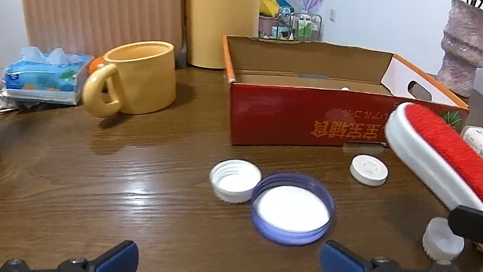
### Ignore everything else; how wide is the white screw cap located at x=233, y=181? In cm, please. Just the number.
4.2

